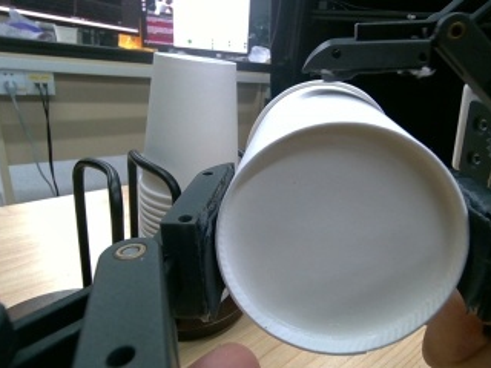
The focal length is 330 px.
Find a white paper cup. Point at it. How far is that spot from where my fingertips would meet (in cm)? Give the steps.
Where the fingertips would meet: pixel (324, 206), depth: about 11.4 cm
White paper cup: pixel (342, 223), depth: about 7.8 cm
Forward = object depth - fingertip depth = 7.8 - 11.4 = -3.6 cm
Right of the fingertips: about 0.1 cm
Down from the fingertips: about 0.2 cm
Total distance = sqrt(forward^2 + right^2 + down^2) = sqrt((-3.6)^2 + 0.1^2 + 0.2^2) = 3.6 cm
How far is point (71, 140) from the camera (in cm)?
134.0
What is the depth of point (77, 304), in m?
0.067
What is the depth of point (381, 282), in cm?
8.0
